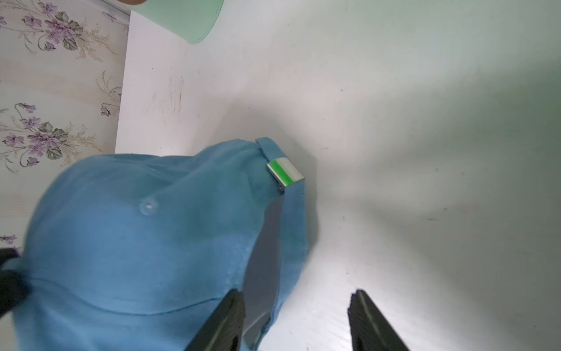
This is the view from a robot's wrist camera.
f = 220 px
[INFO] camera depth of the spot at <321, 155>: 15.6cm
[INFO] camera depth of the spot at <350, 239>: 13.7cm
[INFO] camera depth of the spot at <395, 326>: 11.7cm
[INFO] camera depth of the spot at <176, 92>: 32.9cm
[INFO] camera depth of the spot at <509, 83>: 9.4cm
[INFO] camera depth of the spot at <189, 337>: 10.4cm
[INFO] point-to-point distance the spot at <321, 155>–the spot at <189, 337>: 11.9cm
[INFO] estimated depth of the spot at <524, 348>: 8.5cm
